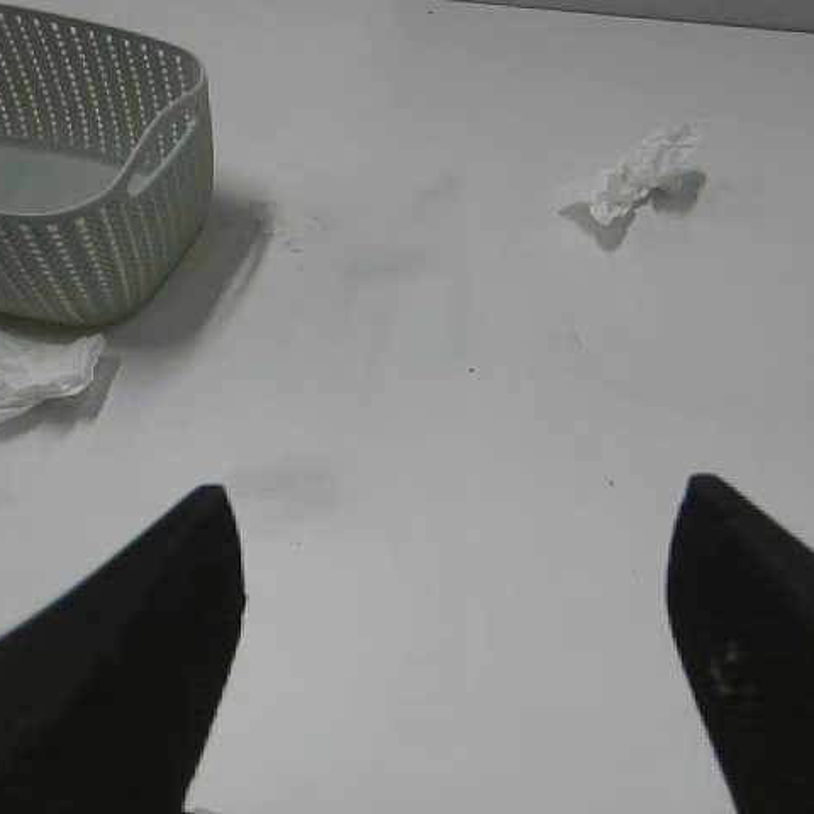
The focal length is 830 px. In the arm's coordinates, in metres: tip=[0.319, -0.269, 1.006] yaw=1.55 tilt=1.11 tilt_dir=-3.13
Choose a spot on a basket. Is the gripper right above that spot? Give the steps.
Basket: at (95, 273)
Going straight down, the gripper lands: below the image
Error right in the image ≈ -0.189 m
Error up in the image ≈ 0.254 m
Image right, in the arm's axes = (cos(yaw), sin(yaw)) = (cos(1.55), sin(1.55)) = (0.021, 1.000)
Image up, in the arm's axes = (-sin(yaw), cos(yaw)) = (-1.000, 0.021)
Move = error right * image right + error up * image up = -0.189 * (0.021, 1.000) + 0.254 * (-1.000, 0.021) = (-0.258, -0.184) m
Target = tip + move = (0.319, -0.269) + (-0.258, -0.184) = (0.061, -0.453) m
Distance to move = sqrt((-0.258)^2 + (-0.184)^2) = 0.317 m
Lined up (within 0.02 m)? 0.317 >= 0.02, so no
